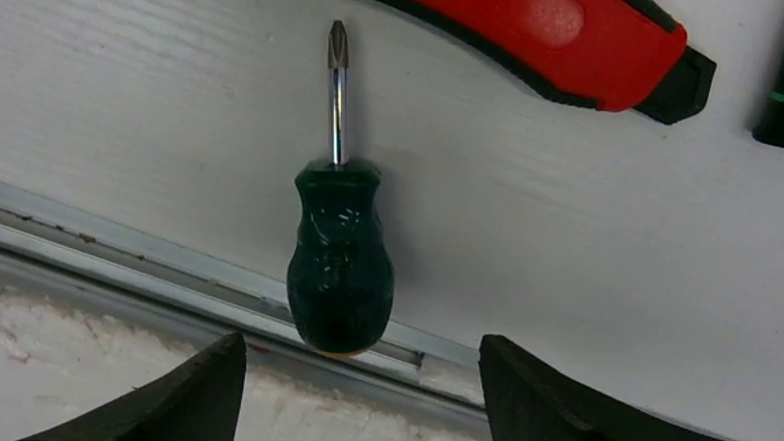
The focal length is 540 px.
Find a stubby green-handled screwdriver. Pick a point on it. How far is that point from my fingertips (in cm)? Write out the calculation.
Where the fingertips would meet: pixel (360, 352), depth ≈ 14.9 cm
Stubby green-handled screwdriver: pixel (341, 274), depth ≈ 15.7 cm
Ahead = object depth − fingertip depth = 15.7 − 14.9 = 0.8 cm
Right of the fingertips ≈ -0.6 cm
Down from the fingertips ≈ -2.1 cm
Straight-line distance = √(ahead² + right² + down²) = √(0.8² + (-0.6)² + (-2.1)²) = 2.3 cm
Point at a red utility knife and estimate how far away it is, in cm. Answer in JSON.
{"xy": [530, 0], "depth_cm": 12.8}
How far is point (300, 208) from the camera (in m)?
0.177
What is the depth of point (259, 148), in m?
0.167
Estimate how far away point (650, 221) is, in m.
0.175
